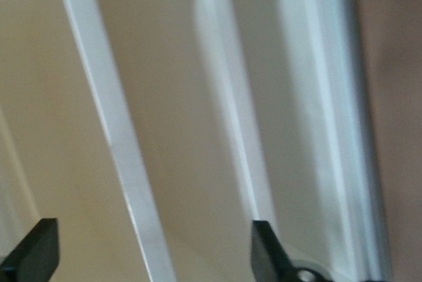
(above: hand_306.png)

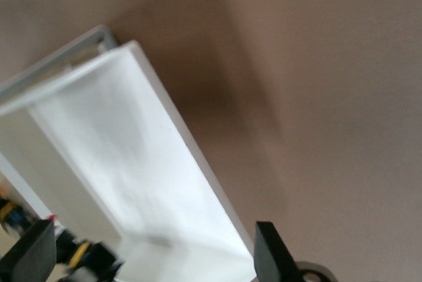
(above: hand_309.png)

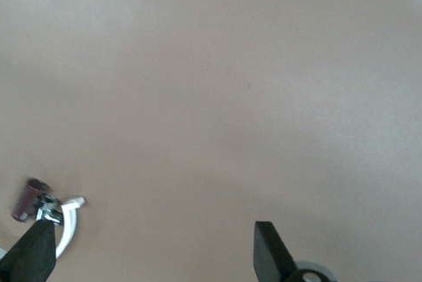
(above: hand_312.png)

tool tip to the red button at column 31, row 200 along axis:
13.3 inches
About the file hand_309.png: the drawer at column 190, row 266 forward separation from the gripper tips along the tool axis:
8.0 inches
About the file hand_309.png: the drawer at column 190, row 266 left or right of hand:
Right
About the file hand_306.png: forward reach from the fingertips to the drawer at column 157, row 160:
5.7 inches
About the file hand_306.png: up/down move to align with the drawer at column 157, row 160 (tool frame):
Up 0.2 inches
